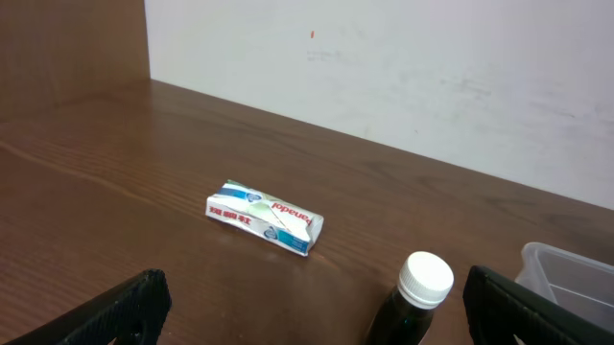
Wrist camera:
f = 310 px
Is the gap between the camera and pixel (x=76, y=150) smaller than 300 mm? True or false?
False.
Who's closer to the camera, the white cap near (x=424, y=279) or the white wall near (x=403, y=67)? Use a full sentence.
Of the white cap near (x=424, y=279) and the white wall near (x=403, y=67), the shallower in depth is the white cap.
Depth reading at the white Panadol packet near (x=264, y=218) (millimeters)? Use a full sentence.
By my estimate, the white Panadol packet near (x=264, y=218) is 323 mm from the camera.
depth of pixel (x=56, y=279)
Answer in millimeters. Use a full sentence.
Along the camera's viewing axis, pixel (x=56, y=279) is 259 mm out.
